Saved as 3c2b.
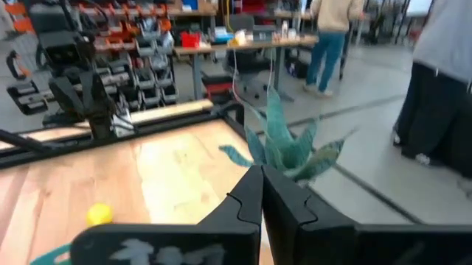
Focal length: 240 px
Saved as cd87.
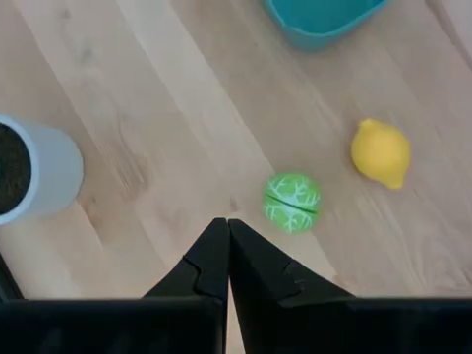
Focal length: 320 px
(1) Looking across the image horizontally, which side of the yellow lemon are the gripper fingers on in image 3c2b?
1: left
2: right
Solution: 2
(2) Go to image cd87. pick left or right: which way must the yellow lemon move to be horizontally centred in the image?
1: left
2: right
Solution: 1
